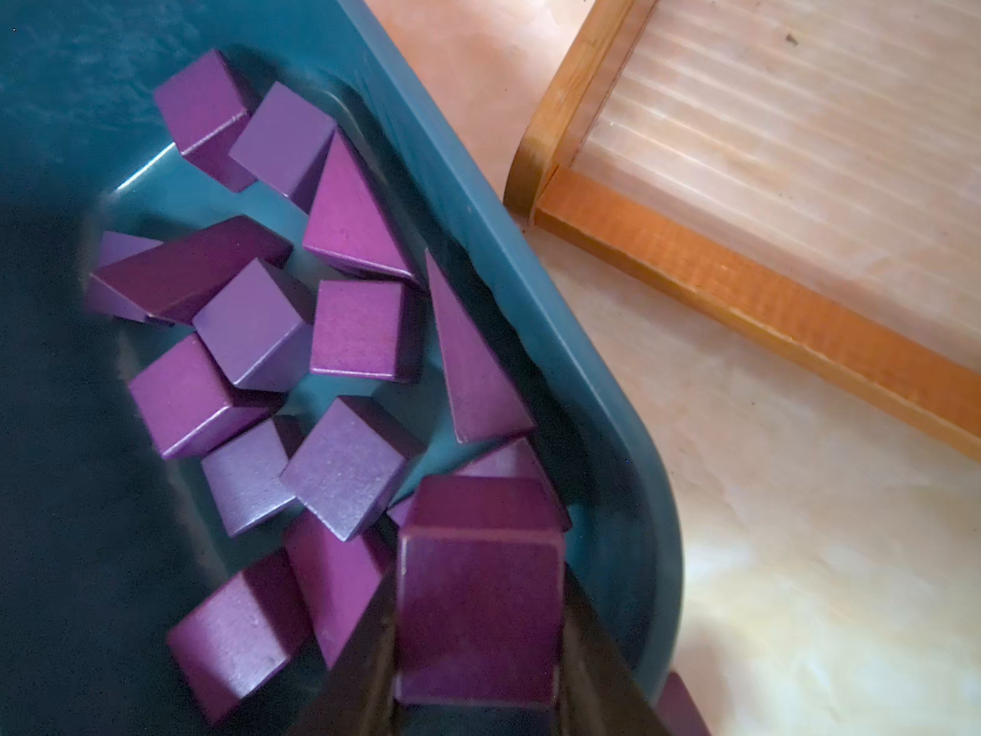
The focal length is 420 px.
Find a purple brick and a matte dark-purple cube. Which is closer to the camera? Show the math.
Purple brick: pixel (346, 468), depth: about 13.0 cm
Matte dark-purple cube: pixel (479, 536), depth: about 7.6 cm
Depths: 7.6 < 13.0
Answer: matte dark-purple cube
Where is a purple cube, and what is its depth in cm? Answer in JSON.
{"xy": [196, 411], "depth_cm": 13.9}
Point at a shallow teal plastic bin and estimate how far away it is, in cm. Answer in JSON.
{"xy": [71, 541], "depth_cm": 12.8}
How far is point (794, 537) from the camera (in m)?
0.14
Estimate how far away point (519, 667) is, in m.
0.07
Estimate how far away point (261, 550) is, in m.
0.16
